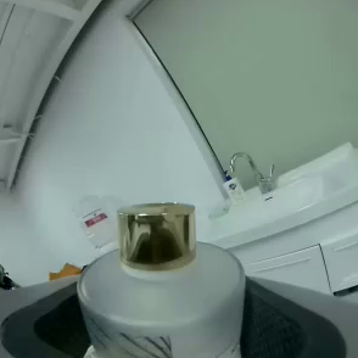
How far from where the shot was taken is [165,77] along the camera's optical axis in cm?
129.3

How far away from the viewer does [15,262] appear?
2711 mm

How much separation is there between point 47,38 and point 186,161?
1953mm

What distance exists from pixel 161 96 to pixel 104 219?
114.7 cm

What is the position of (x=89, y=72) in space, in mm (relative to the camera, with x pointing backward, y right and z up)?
(-1509, -838, 1031)

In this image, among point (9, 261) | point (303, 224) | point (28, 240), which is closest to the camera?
point (303, 224)

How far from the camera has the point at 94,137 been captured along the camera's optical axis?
63.54 inches

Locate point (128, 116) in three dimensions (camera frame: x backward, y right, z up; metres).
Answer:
(-1.375, -0.392, 0.497)

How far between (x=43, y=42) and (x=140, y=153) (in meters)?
1.664

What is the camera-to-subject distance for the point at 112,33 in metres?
1.304

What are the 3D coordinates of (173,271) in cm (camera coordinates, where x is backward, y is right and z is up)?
(-5.9, -0.2, -3.2)

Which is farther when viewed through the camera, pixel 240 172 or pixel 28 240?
pixel 28 240

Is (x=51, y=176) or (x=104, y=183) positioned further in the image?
(x=51, y=176)

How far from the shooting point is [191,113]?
4.273 feet

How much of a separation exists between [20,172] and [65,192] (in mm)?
1903

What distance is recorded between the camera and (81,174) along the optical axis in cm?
182.8

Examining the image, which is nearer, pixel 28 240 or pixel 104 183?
pixel 104 183

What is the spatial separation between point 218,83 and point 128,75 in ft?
2.269

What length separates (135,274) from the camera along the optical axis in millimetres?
59

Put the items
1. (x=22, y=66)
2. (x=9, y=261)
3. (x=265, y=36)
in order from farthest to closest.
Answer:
(x=9, y=261) > (x=22, y=66) > (x=265, y=36)

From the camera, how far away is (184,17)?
1.176 m

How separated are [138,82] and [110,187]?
94.9 centimetres

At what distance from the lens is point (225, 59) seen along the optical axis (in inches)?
44.06
